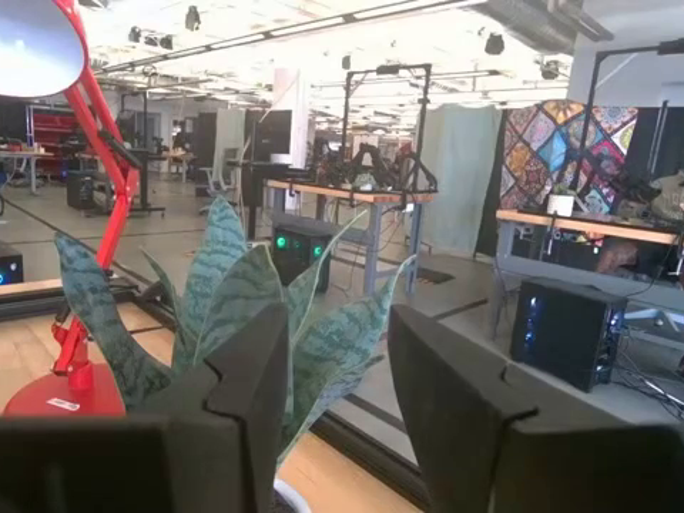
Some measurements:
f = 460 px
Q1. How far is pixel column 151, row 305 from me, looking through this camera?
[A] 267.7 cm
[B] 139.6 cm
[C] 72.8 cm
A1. C

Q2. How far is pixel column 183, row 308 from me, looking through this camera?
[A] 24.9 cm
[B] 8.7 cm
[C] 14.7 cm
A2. A

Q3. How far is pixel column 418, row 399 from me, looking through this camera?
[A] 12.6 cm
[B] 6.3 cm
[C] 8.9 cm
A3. C

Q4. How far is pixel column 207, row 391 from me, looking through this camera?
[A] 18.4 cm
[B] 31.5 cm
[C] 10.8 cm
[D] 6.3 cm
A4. D

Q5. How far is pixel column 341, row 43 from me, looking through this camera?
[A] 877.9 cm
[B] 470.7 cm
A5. B

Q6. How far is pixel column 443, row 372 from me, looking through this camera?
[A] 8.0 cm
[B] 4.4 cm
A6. A

